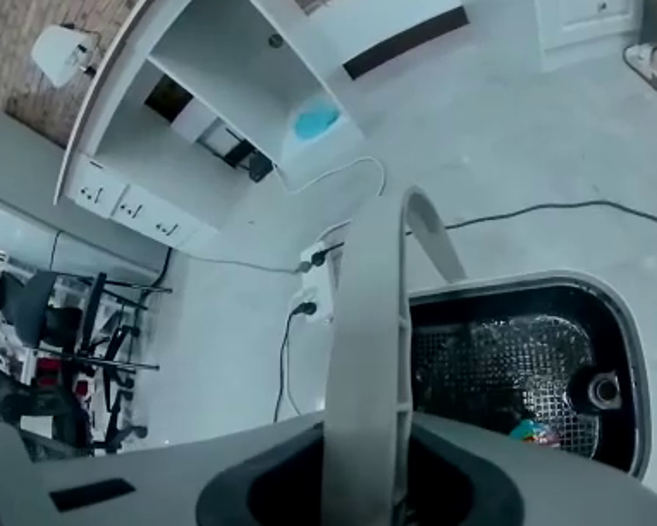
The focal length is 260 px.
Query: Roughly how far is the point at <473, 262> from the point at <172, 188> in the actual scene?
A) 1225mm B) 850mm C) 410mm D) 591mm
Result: A) 1225mm
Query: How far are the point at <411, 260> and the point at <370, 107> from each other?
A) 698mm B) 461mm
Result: A) 698mm
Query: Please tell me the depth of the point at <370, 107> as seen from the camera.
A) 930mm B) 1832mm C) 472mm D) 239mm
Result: A) 930mm
